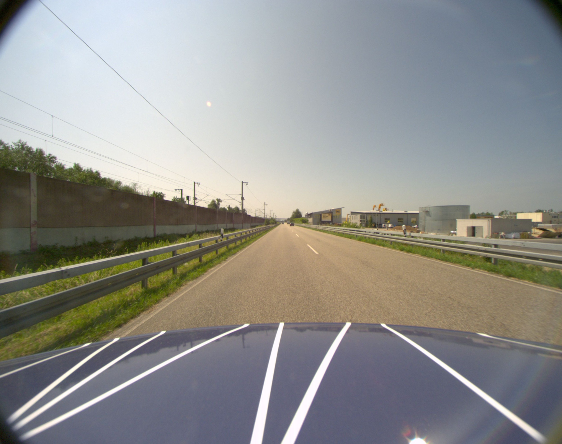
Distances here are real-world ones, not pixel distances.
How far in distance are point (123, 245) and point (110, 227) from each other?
4.07 feet

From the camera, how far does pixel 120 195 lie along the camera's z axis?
40.4ft

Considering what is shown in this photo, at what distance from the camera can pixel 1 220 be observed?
7.13 meters

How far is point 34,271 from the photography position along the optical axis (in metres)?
7.13

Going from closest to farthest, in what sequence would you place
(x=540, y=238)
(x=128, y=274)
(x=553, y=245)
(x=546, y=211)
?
1. (x=128, y=274)
2. (x=553, y=245)
3. (x=540, y=238)
4. (x=546, y=211)

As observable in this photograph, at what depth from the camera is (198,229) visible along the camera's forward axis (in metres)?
23.6

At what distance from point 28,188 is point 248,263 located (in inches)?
365

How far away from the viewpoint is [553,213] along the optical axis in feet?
197

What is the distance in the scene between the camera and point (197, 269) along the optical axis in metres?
7.08

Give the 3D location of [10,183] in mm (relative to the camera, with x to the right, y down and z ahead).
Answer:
(-10182, -1546, 7413)

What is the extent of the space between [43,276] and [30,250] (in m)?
2.69

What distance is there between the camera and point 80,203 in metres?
9.91

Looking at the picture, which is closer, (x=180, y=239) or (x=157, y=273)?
(x=157, y=273)

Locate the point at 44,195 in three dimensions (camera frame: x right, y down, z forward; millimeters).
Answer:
(-10147, -1242, 8423)

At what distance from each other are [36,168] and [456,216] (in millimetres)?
91339

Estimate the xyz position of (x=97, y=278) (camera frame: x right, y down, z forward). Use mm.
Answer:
(-3320, 983, 3548)

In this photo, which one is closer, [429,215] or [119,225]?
[119,225]

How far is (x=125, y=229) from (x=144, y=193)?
67.9m

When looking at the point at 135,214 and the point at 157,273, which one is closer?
the point at 157,273

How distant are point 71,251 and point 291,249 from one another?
1091cm

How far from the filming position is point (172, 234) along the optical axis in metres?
18.1

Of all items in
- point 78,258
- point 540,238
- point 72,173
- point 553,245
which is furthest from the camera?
point 72,173

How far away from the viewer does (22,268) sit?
7070 millimetres
